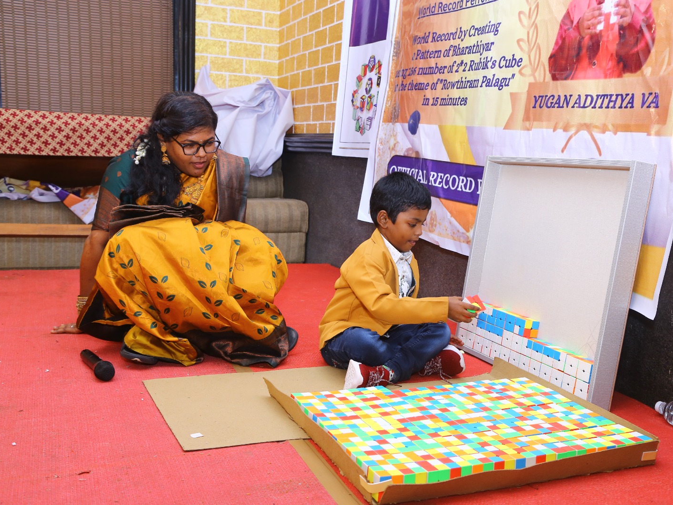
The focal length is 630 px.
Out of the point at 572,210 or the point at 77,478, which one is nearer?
the point at 77,478

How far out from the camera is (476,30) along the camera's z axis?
2.45m

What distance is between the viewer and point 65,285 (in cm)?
311

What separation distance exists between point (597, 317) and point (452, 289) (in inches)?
37.6

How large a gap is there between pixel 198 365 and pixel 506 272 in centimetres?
108

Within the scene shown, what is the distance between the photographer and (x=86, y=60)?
4.30 m

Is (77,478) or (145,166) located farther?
(145,166)

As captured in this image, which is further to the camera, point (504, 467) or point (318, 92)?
point (318, 92)

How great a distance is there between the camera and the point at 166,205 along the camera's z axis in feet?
7.03

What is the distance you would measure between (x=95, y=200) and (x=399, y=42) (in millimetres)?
1977

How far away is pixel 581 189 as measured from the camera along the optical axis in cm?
190

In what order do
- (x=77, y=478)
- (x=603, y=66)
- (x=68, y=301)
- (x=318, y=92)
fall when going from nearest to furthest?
(x=77, y=478) < (x=603, y=66) < (x=68, y=301) < (x=318, y=92)

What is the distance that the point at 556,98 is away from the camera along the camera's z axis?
6.71 ft

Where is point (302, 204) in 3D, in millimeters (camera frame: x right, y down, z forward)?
(-222, -310, 4108)

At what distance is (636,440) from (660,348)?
0.50 meters

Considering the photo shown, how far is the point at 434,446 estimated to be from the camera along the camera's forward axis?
1.35m

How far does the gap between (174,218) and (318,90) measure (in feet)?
6.93

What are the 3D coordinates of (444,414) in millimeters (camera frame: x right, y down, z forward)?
(266, 397, 1536)

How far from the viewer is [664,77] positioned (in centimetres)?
170

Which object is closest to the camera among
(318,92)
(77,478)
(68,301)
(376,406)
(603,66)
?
(77,478)

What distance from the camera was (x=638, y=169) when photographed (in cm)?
169

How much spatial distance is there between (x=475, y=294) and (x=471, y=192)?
16.4 inches

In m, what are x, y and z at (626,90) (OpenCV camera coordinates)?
(0.84, -0.47, 1.81)
